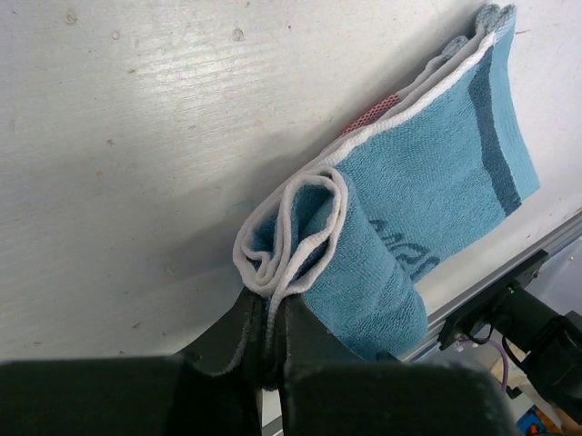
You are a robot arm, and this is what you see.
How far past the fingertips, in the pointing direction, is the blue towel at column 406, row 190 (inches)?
about 1.8 in
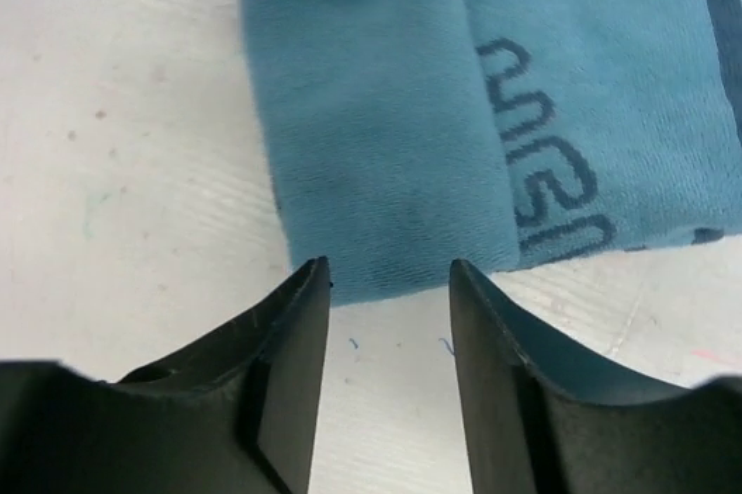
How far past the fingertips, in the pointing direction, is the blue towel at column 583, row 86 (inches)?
about 3.0 in
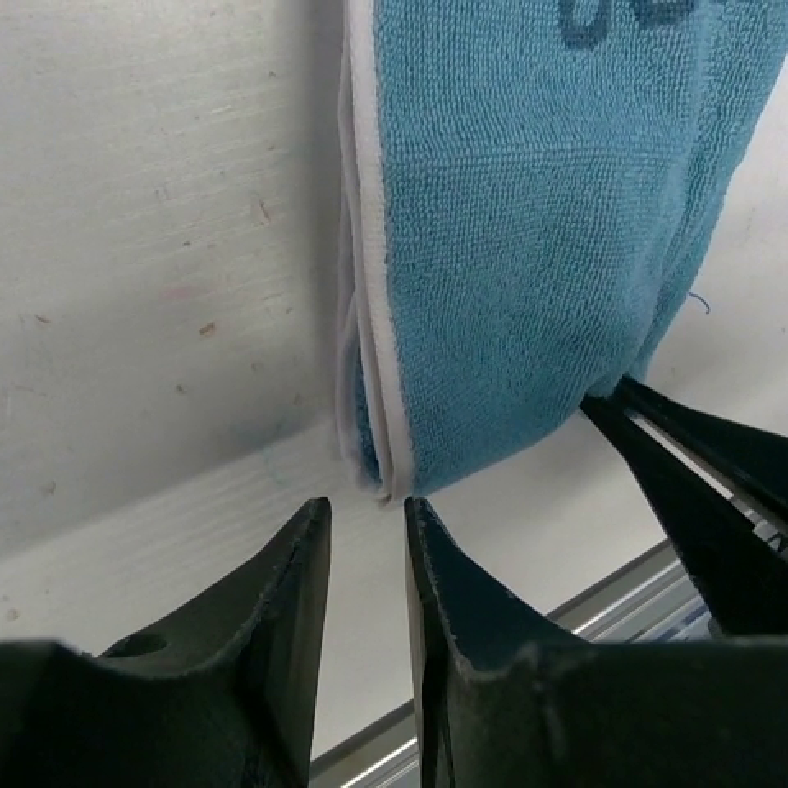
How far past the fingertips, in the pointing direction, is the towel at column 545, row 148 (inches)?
about 2.2 in
